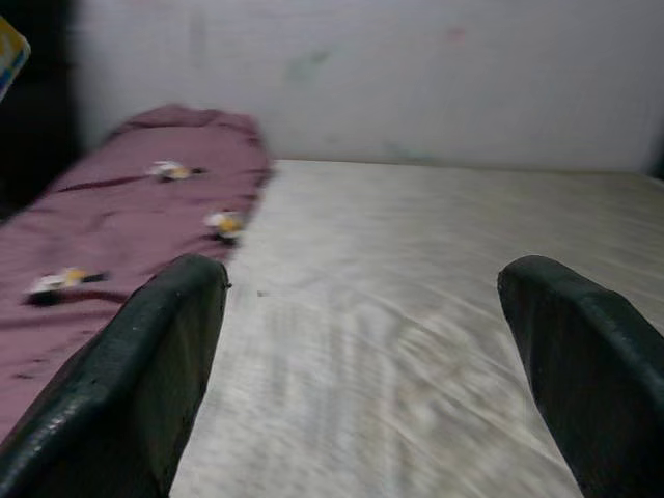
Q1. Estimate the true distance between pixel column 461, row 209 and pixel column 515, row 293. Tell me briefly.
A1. Around 1.000 m, point to point.

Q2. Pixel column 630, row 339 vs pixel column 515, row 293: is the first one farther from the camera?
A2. no

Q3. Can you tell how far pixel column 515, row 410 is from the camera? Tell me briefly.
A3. Estimated at 0.523 m.

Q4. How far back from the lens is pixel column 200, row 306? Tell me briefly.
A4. It's 0.085 m away.

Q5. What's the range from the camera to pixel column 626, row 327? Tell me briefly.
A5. Roughly 0.067 m from the viewpoint.

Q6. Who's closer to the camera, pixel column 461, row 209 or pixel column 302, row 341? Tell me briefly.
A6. The closer one is pixel column 302, row 341.

